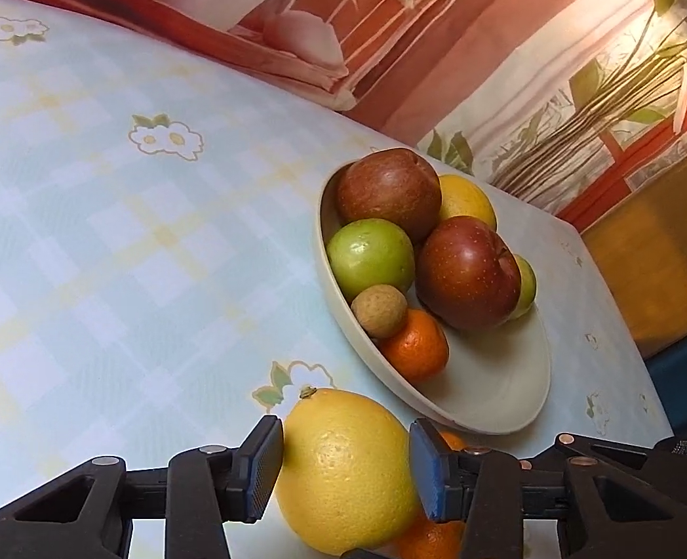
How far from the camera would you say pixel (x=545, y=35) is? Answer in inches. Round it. 19
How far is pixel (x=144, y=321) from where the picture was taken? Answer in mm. 190
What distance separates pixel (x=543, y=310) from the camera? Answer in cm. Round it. 42
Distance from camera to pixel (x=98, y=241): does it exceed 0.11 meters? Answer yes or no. Yes
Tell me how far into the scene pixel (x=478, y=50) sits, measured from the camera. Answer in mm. 485
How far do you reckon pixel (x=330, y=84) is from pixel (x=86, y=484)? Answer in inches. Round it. 19
